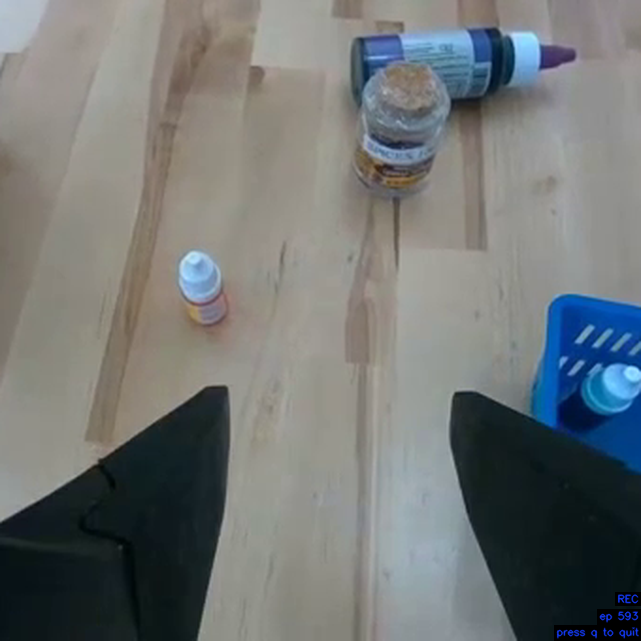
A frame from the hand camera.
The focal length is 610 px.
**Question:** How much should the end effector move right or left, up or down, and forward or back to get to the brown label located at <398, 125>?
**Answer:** Should be 3.9 centimeters right, 3.9 centimeters up and 18.5 centimeters forward.

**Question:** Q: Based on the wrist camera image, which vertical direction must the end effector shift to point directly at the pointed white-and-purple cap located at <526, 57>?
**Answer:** I'd say up.

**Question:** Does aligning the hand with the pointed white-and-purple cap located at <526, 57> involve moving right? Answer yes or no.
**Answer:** Yes

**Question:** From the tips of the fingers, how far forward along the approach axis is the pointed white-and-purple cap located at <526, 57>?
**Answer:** Around 24.7 centimeters to go.

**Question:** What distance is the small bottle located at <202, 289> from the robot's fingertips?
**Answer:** The fingertips are 15.3 centimeters from the small bottle located at <202, 289>.

